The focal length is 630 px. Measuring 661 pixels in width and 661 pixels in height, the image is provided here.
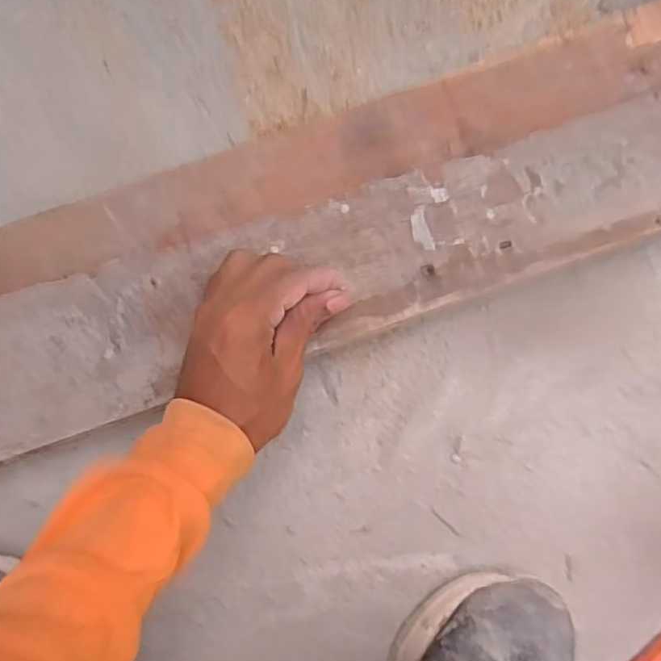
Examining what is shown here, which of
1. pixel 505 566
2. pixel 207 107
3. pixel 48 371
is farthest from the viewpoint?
pixel 505 566

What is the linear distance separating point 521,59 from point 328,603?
1.308ft

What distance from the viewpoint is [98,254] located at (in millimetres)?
398

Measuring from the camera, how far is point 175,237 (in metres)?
0.405

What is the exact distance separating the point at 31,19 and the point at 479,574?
0.482 meters

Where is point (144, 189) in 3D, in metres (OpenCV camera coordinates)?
(-0.123, -0.093, 0.407)

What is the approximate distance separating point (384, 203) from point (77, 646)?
30.6cm

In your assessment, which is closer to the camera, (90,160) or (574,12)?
(90,160)

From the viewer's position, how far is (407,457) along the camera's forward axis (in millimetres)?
456

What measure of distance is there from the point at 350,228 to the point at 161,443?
18.6 centimetres

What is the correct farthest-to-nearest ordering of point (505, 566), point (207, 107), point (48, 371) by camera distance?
point (505, 566) → point (207, 107) → point (48, 371)

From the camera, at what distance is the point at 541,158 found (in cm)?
43.1

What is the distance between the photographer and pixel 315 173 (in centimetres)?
41.9

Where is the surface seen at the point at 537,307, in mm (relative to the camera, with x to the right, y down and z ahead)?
(142, -16, 457)

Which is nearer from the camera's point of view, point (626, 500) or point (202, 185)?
point (202, 185)

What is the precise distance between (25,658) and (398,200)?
326mm

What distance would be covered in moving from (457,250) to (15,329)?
28.8 centimetres

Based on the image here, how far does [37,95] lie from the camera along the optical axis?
403mm

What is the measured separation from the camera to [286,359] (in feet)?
1.163

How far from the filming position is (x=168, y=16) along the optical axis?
1.353 feet

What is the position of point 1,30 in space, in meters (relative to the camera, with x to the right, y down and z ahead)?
(-0.214, -0.195, 0.395)

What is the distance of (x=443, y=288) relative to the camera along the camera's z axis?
0.416m

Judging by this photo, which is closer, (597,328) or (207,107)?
(207,107)
